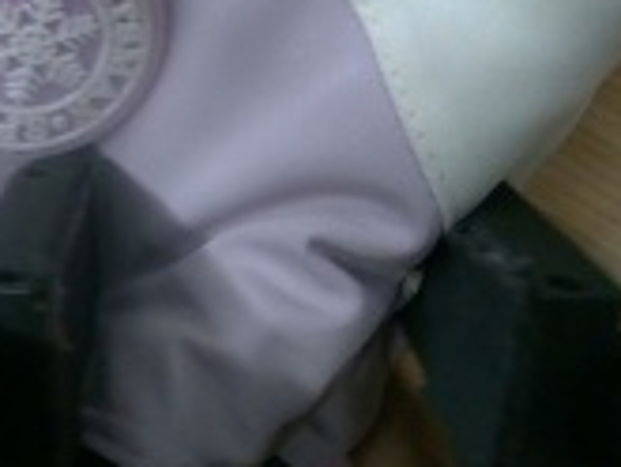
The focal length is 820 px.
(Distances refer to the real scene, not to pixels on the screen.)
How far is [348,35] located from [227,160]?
18mm

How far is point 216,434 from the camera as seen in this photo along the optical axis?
8.6 centimetres

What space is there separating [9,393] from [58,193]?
0.02m

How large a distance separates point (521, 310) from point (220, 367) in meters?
0.03

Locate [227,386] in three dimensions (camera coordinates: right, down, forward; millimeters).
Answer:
(-9, 16, 87)

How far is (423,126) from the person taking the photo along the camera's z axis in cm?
8.5

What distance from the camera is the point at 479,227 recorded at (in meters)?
0.09

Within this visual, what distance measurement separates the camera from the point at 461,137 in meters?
0.09

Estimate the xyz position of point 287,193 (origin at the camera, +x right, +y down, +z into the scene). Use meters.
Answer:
(-0.003, -0.004, 0.088)

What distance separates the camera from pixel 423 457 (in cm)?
11.2

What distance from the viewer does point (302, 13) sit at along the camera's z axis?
8.5cm

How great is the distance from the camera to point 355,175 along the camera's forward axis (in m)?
0.09

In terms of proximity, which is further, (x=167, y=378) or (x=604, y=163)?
(x=604, y=163)

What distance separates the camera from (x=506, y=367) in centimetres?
7.7

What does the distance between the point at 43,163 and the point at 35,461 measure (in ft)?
0.11

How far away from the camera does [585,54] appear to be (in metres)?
0.09

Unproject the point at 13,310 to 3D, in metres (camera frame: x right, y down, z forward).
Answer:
(-0.025, 0.007, 0.067)

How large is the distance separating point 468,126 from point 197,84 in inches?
1.13

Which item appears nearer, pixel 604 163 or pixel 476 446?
pixel 476 446
